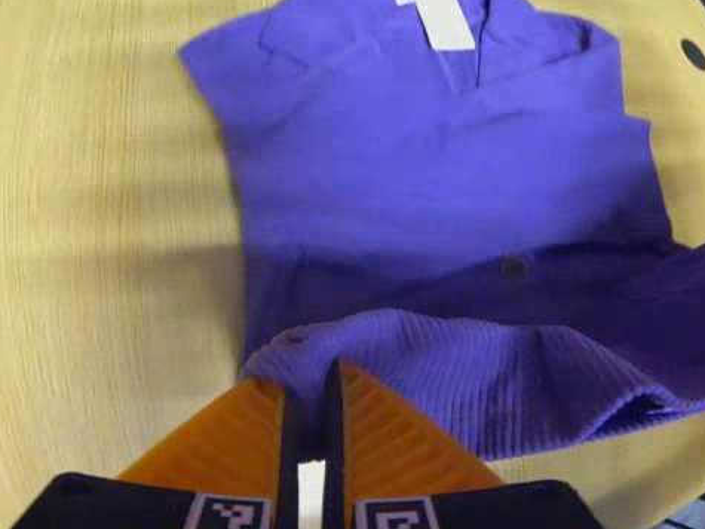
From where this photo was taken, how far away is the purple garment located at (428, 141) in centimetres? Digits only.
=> 35.3
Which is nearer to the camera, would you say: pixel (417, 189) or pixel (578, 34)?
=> pixel (417, 189)
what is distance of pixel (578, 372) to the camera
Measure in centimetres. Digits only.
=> 16.1
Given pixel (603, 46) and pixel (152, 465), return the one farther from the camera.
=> pixel (603, 46)
